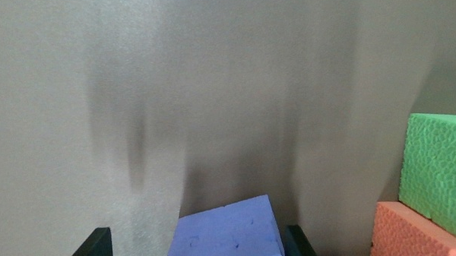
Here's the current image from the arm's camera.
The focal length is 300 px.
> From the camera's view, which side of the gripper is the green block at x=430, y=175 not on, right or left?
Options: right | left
left
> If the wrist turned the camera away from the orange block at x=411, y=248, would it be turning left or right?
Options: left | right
left
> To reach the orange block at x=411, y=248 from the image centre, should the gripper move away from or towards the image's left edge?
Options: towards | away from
away from
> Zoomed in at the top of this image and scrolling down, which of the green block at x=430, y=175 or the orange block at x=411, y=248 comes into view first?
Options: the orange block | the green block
the green block
